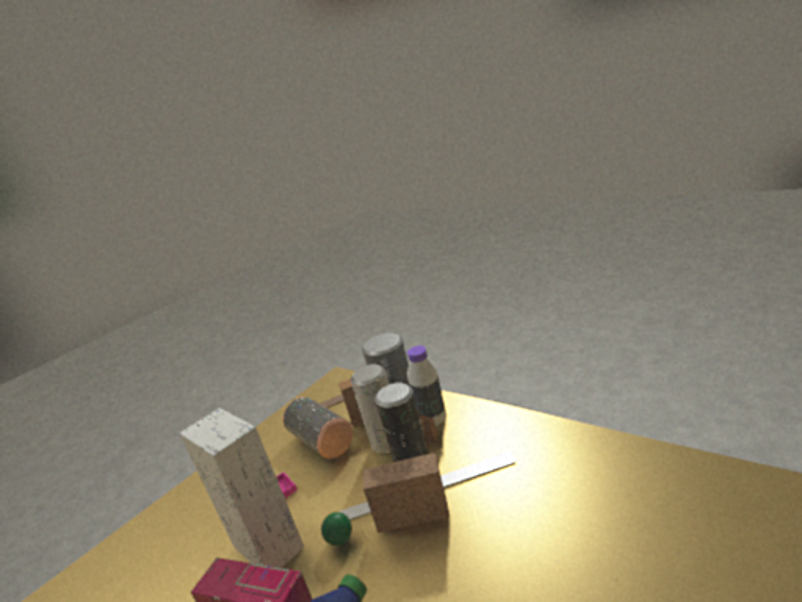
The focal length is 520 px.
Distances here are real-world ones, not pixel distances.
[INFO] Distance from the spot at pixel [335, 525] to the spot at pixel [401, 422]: 15.1 cm
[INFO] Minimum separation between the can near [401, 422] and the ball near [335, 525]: 10.0 cm
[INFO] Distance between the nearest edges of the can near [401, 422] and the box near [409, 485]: 4.0 cm
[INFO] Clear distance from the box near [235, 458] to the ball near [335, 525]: 2.8 cm
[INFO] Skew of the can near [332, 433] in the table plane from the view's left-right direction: 49 degrees
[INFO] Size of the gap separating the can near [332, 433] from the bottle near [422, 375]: 10.7 cm
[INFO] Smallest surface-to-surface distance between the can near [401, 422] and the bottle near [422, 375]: 7.3 cm
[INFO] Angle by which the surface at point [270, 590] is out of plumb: 90 degrees
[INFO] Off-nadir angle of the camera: 68 degrees
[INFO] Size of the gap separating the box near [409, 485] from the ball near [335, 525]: 2.9 cm
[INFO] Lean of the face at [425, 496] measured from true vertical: 0 degrees
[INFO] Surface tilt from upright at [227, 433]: 89 degrees
